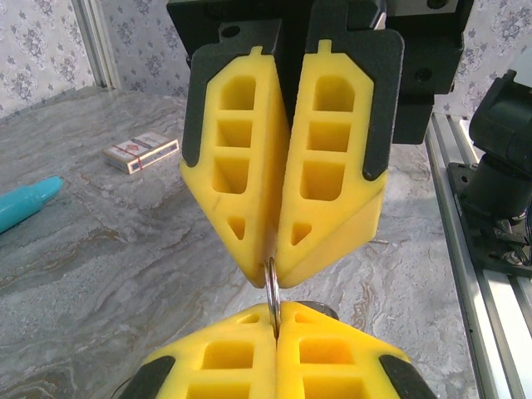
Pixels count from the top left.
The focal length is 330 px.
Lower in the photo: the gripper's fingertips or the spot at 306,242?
The gripper's fingertips
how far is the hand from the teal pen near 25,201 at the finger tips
About 37.1cm
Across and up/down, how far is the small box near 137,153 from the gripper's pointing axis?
18.7cm to the left, 6.3cm down
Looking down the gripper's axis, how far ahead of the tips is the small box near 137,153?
About 35.9cm
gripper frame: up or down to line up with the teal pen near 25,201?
Down
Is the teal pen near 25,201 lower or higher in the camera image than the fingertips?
Higher
